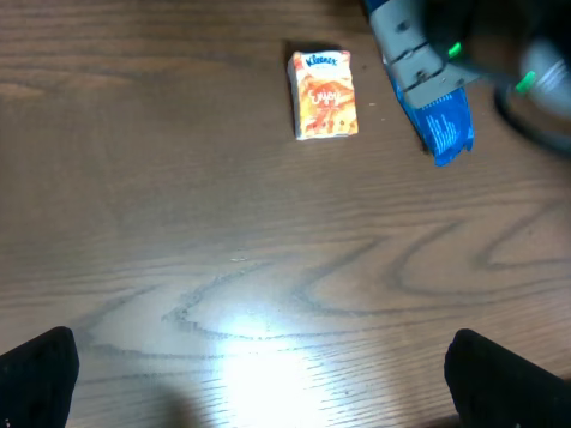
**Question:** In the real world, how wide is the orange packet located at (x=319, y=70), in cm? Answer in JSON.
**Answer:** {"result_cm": 5.3}

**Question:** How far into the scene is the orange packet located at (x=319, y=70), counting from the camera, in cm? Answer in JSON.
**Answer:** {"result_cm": 33.5}

